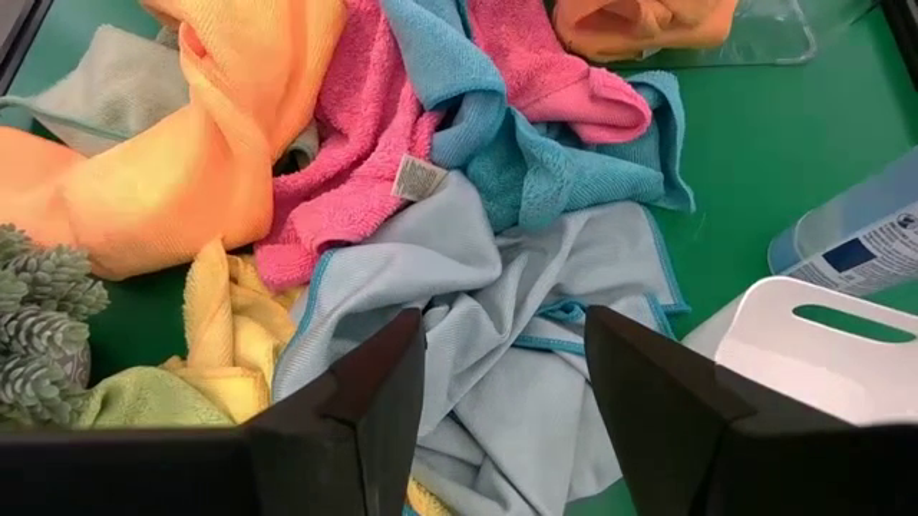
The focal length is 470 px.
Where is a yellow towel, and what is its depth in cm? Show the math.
Location: (240, 328)
Edges: (208, 396), (254, 266)
Size in the image = √((254 - 208)² + (396 - 266)²) = 138 px
Real size ≈ 7.8 cm
Distance = focal length · real size / size in the image = 470 · 7.8 / 138 = 26.6 cm
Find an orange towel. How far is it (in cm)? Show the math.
Location: (607, 29)
Edges: (555, 30), (729, 30)
Size in the image = 729 - 555 = 174 px
Real size ≈ 13.1 cm
Distance = focal length · real size / size in the image = 470 · 13.1 / 174 = 35.4 cm
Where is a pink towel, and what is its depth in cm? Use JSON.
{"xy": [336, 202], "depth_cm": 26.9}
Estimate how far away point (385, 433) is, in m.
0.070
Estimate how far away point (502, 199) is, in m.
0.281
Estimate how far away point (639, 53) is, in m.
0.362
